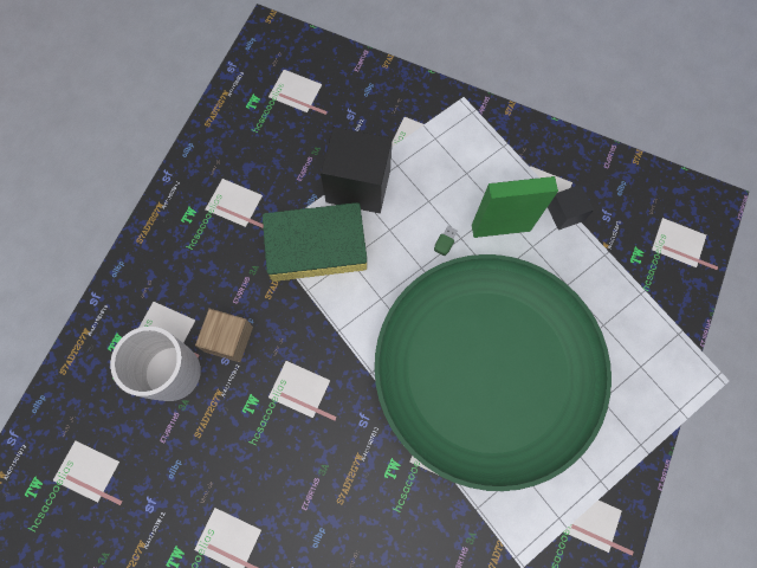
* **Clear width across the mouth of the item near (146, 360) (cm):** 5.6
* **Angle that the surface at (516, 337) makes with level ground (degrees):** 0
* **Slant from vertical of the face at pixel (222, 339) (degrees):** 90
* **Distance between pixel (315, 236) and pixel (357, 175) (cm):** 7.8
